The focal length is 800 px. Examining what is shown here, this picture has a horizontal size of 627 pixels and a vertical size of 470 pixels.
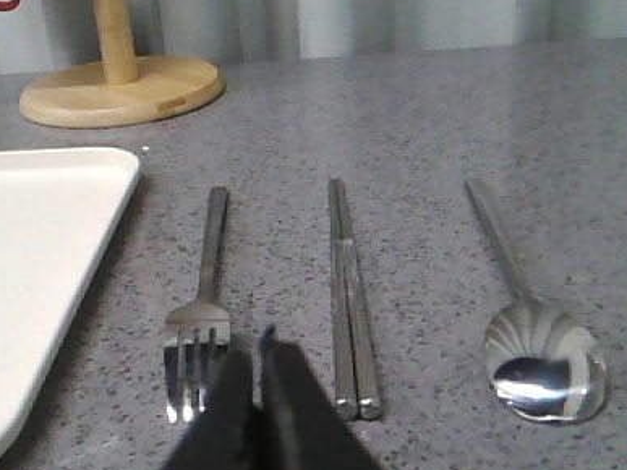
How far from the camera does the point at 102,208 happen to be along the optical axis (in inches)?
15.83

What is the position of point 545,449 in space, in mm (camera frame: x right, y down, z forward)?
(67, 62, 244)

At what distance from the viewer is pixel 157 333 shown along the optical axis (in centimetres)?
30.4

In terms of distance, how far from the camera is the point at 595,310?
309mm

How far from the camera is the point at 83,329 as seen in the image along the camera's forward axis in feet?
1.005

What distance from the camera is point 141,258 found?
35.7 centimetres

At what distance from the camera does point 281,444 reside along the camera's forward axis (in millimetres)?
88

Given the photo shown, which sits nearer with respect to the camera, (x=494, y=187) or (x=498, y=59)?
(x=494, y=187)

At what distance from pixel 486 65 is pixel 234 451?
56.4 centimetres

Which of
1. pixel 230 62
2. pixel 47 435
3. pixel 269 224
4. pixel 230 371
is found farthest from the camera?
pixel 230 62

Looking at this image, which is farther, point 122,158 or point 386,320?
point 122,158

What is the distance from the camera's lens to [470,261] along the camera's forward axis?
0.344 metres

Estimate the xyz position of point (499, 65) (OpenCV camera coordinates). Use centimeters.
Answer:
(13.9, -12.8, 60.9)

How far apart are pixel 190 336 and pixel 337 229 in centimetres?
11.7

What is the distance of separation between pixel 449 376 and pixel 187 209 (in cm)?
17.7

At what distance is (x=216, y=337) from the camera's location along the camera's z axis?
0.277 metres

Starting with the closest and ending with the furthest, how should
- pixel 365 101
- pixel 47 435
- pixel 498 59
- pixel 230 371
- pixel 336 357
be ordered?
pixel 230 371 → pixel 47 435 → pixel 336 357 → pixel 365 101 → pixel 498 59

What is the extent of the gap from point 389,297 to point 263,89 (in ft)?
0.986

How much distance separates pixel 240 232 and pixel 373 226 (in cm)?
6.2

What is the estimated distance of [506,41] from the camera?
66.0 cm

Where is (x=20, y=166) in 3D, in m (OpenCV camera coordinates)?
(-0.168, -0.039, 0.445)

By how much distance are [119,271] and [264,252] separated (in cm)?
6.5

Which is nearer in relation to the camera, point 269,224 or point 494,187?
point 269,224
